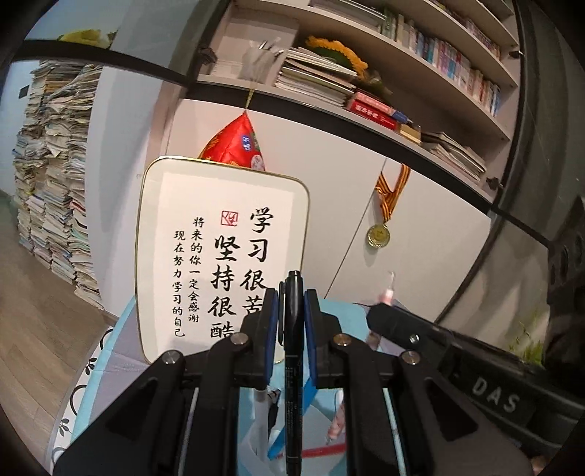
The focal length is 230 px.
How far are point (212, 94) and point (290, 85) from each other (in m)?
0.189

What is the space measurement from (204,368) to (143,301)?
0.605 feet

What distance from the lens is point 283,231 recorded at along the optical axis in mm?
257

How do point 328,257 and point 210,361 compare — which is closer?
point 210,361

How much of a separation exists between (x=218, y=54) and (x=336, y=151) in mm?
419

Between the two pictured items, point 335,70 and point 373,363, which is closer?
point 373,363

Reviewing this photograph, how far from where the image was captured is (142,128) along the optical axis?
0.363 m

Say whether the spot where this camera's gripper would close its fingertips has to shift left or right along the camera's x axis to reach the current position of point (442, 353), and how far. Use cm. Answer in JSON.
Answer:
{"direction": "right", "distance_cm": 5.7}

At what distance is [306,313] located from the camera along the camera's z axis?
101 millimetres

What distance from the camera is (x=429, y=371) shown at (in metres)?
0.056

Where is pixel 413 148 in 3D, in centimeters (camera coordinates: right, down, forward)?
(31.0, -23.3, 48.8)

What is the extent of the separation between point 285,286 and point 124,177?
1.693 feet

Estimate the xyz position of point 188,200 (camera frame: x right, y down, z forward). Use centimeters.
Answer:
(-10.6, -3.9, 20.6)

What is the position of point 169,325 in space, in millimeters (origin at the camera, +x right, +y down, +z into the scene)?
(-135, 94, 205)

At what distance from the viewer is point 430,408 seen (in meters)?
0.041

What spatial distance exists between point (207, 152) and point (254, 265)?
252mm

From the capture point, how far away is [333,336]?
0.261 ft

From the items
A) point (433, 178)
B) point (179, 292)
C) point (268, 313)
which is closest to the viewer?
point (268, 313)

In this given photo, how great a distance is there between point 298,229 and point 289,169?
0.263 metres

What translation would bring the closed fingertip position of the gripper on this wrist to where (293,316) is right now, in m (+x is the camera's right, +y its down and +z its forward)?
(0.000, 0.004, -0.022)

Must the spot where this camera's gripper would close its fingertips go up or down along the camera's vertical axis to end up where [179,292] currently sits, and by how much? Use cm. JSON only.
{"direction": "down", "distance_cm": 2.1}

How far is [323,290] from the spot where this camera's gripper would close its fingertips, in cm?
53.3

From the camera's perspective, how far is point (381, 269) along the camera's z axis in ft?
2.046

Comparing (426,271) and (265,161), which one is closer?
(265,161)

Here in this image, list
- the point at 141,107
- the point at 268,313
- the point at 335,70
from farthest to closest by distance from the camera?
the point at 335,70 → the point at 141,107 → the point at 268,313

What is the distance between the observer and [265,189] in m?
0.243

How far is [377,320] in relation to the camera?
12.2 cm
